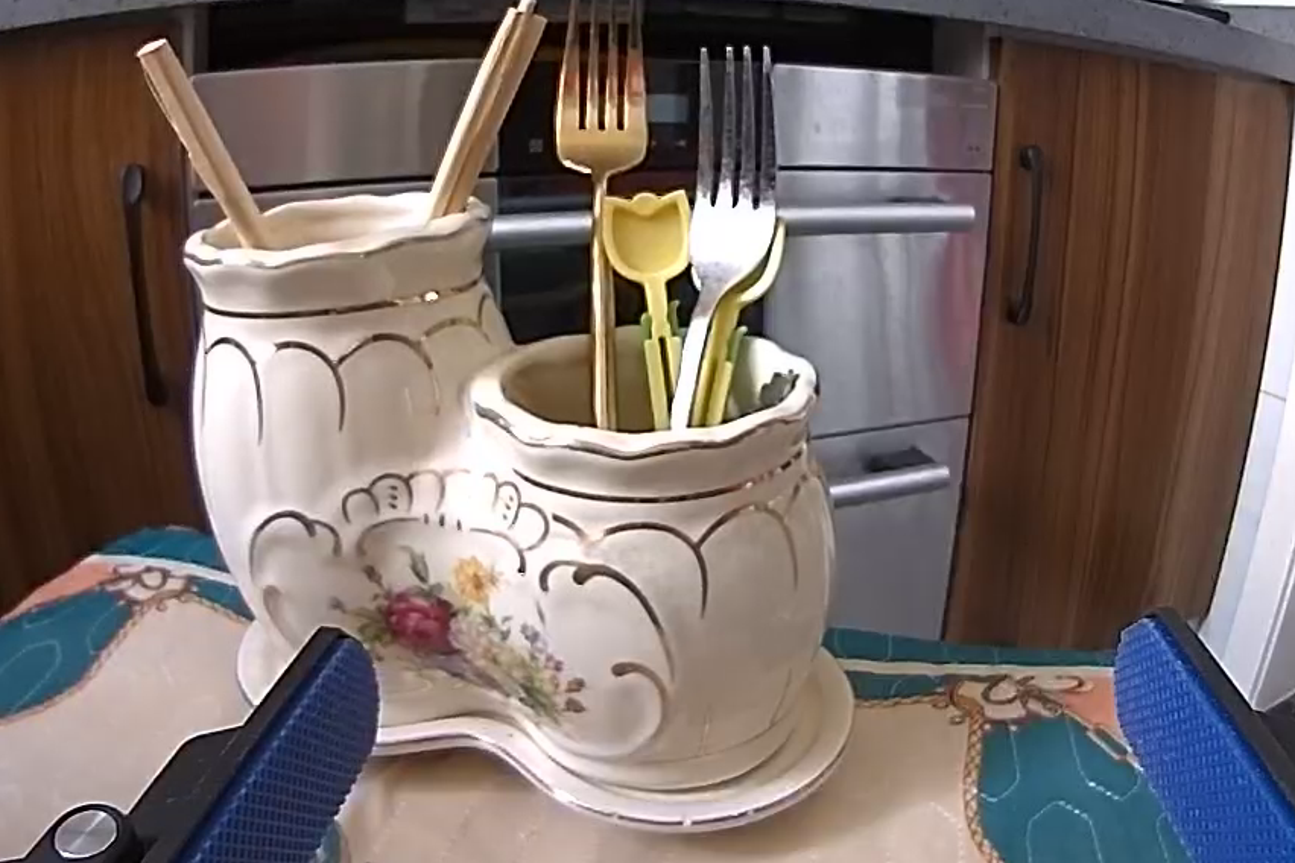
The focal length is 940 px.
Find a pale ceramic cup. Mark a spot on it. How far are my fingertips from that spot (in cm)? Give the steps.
Where the fingertips would meet: pixel (759, 630), depth ≈ 12.9 cm
Pale ceramic cup: pixel (610, 591), depth ≈ 19.0 cm
Ahead = object depth − fingertip depth = 19.0 − 12.9 = 6.1 cm
Right of the fingertips ≈ -3.0 cm
Down from the fingertips ≈ 0.9 cm
Straight-line distance = √(ahead² + right² + down²) = √(6.1² + (-3.0)² + 0.9²) = 6.9 cm
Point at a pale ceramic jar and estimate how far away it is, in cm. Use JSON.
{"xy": [348, 338], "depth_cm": 19.9}
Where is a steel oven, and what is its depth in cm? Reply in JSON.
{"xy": [888, 160], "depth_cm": 69.6}
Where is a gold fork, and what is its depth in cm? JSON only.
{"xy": [601, 91], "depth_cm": 27.9}
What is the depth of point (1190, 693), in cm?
8.9
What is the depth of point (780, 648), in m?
0.21
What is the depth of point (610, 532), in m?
0.19
